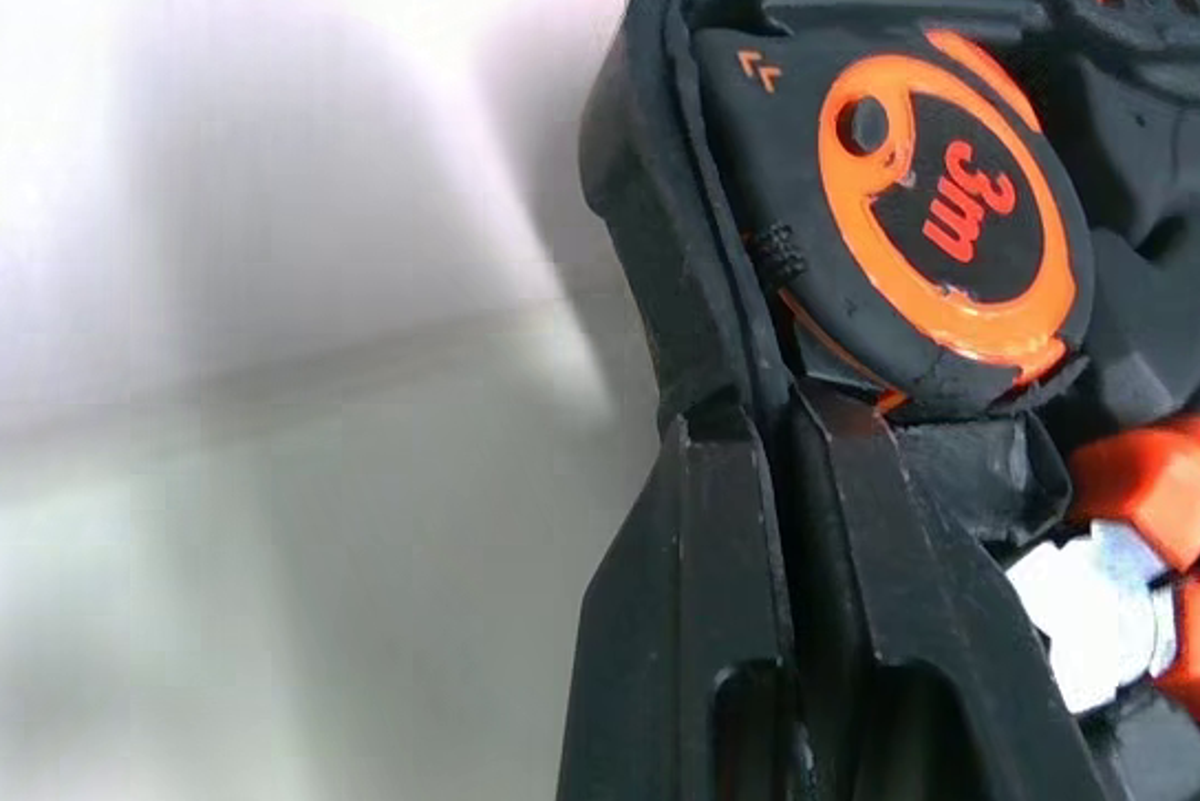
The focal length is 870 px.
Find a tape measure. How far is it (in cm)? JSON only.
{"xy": [903, 193], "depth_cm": 10.6}
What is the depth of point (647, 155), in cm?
9.7
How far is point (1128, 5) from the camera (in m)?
0.149
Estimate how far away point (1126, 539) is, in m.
0.110
